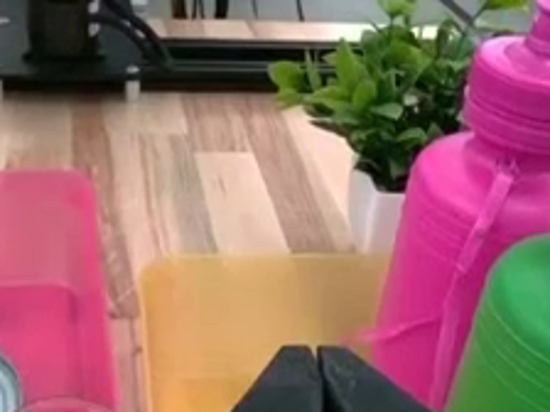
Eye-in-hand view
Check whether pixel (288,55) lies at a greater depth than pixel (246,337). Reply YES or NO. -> YES
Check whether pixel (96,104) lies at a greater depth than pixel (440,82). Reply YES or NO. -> YES
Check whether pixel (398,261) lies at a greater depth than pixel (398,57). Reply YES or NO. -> NO
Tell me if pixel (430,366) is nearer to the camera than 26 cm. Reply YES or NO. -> NO
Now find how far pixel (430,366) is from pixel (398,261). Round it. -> About 4 cm apart.
